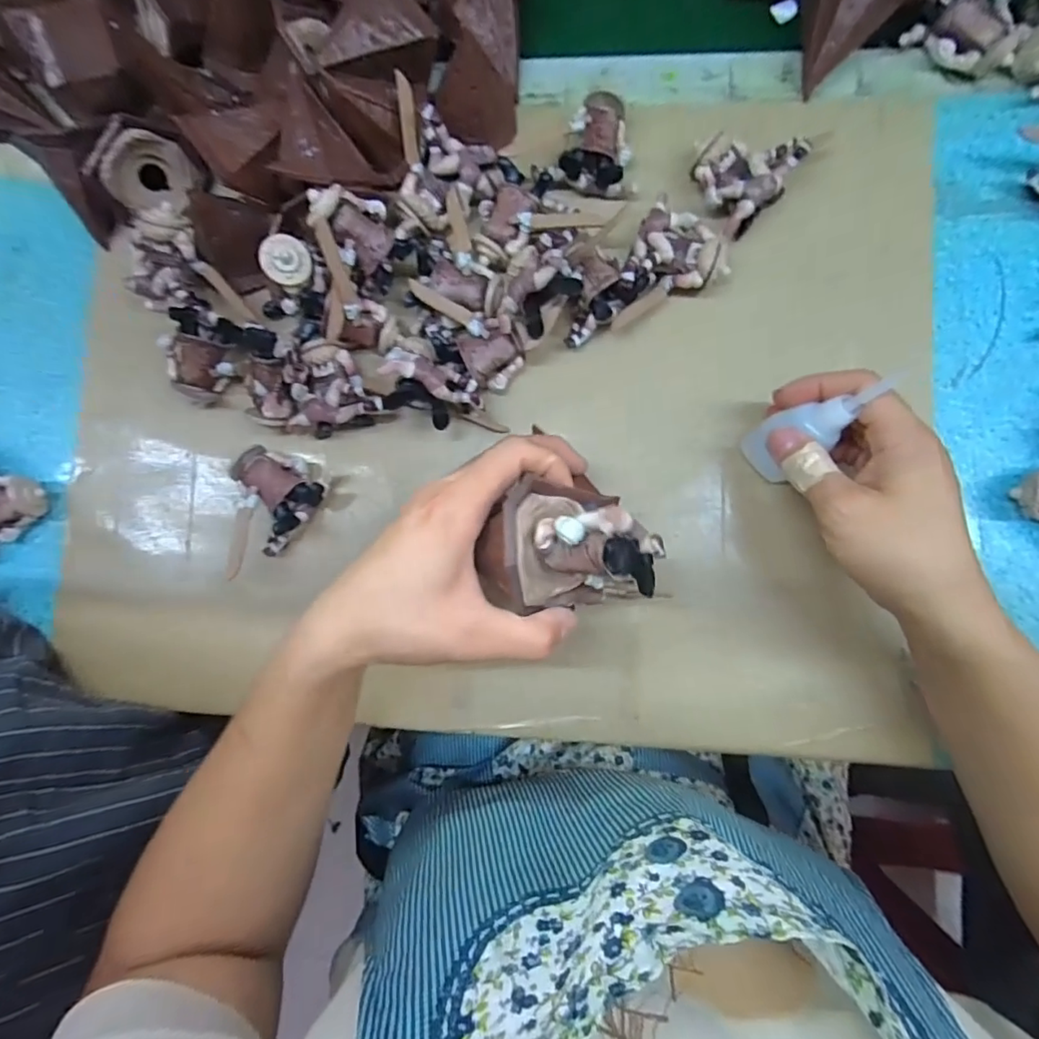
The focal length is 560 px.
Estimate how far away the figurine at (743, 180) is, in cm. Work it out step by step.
Opposite edges: (727, 226), (811, 143)
Physical size ≈ 7.2 cm
Apparent size = √((811 - 727)² + (226 - 143)²) = 118 px
Distance from the camera = focal length × physical size / apparent size = 560 × 7.2 / 118 = 34.2 cm
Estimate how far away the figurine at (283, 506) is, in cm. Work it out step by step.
Opposite edges: (237, 456), (237, 574)
Physical size ≈ 7.4 cm
Apparent size = 574 - 456 = 118 px
Distance from the camera = focal length × physical size / apparent size = 560 × 7.4 / 118 = 35.1 cm
